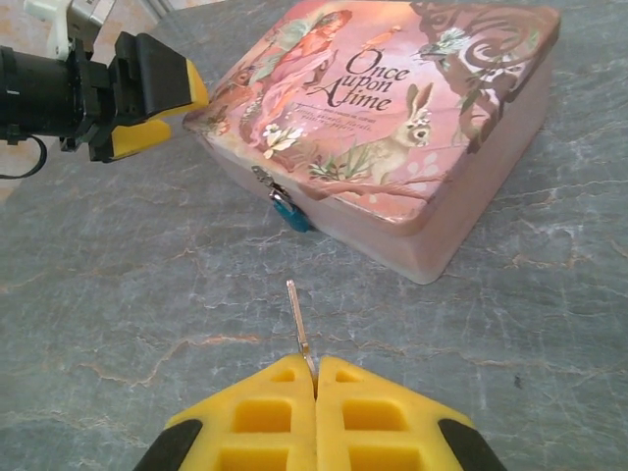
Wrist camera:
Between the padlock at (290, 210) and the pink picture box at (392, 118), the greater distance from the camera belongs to the padlock.
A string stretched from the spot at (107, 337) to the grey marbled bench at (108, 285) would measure 6 centimetres.
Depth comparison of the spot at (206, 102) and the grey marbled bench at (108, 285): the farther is the grey marbled bench at (108, 285).
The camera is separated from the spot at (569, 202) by 26 centimetres.
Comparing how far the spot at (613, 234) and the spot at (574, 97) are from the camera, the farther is the spot at (574, 97).
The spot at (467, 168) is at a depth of 22 centimetres.
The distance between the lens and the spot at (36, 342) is 39 centimetres.
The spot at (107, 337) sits 36 centimetres from the camera.
